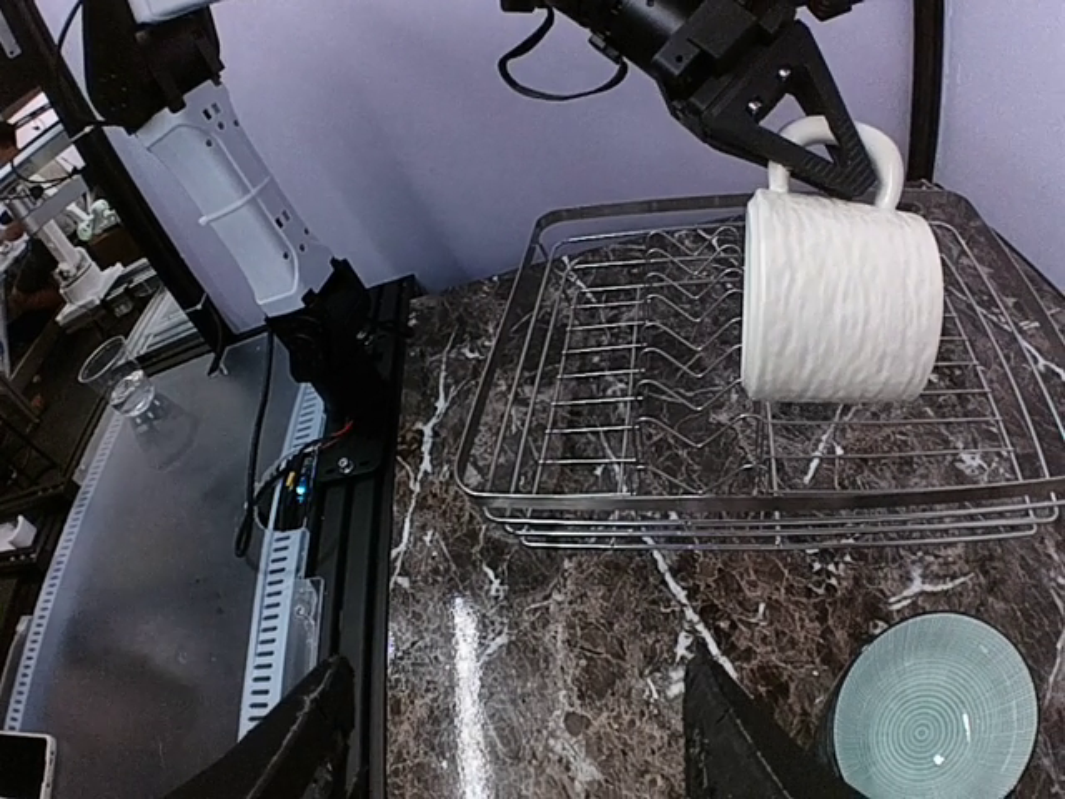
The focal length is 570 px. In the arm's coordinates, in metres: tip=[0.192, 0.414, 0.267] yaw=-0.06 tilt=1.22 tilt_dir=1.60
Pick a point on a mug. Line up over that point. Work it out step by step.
Mug: at (841, 275)
Going straight down, the gripper lands at: (629, 790)
Gap right in the picture ≈ 0.119 m
Gap up in the picture ≈ 0.138 m
Picture right, in the arm's axes = (cos(yaw), sin(yaw)) = (cos(-0.06), sin(-0.06)) = (0.998, -0.060)
Picture up, in the arm's axes = (-sin(yaw), cos(yaw)) = (0.060, 0.998)
Move = gap right × picture right + gap up × picture up = 0.119 × (0.998, -0.060) + 0.138 × (0.060, 0.998) = (0.127, 0.131) m
Target = tip + move = (0.192, 0.414) + (0.127, 0.131) = (0.319, 0.545) m
Distance to move = √(0.127² + 0.131²) = 0.182 m
Lined up before moving (within 0.02 m)? 0.182 ≥ 0.02, so no
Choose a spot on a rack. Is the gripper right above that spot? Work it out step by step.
Rack: at (616, 436)
Going straight down, the gripper lands at: (629, 790)
Gap right in the picture ≈ 0.017 m, ignoring height (the point only appears left of the landing spot because of the viewpoint)
Gap up in the picture ≈ 0.268 m
Picture right, in the arm's axes = (cos(yaw), sin(yaw)) = (cos(-0.06), sin(-0.06)) = (0.998, -0.060)
Picture up, in the arm's axes = (-sin(yaw), cos(yaw)) = (0.060, 0.998)
Move = gap right × picture right + gap up × picture up = 0.017 × (0.998, -0.060) + 0.268 × (0.060, 0.998) = (0.033, 0.266) m
Target = tip + move = (0.192, 0.414) + (0.033, 0.266) = (0.225, 0.680) m
Distance to move = √(0.033² + 0.266²) = 0.268 m
Lined up (within 0.02 m)? 0.268 ≥ 0.02, so no
